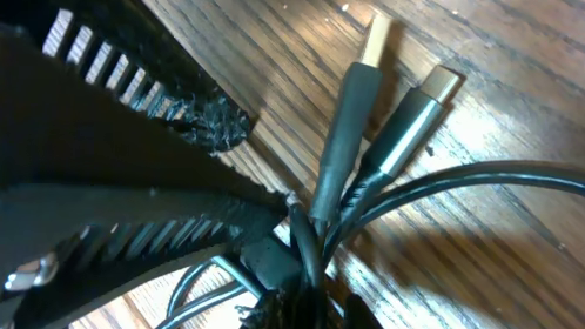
| estimated depth of the spot at pixel x=522, y=55 (centimeters) | 8.1 |
| the spot at pixel x=470, y=55 vs the spot at pixel x=246, y=108 nearer camera | spot at pixel x=470, y=55 |
| camera-to-spot at pixel x=377, y=143 distance (centimeters) | 9.5 |
| straight-line distance the spot at pixel x=377, y=143 to the spot at pixel x=246, y=108 (centimeters) | 5.0 |
| the spot at pixel x=523, y=246 observed depth (centimeters) | 8.5 |
| the spot at pixel x=437, y=243 depth (from camera) (centimeters) | 9.7 |
| the spot at pixel x=264, y=208 camera range (centimeters) | 9.5 |
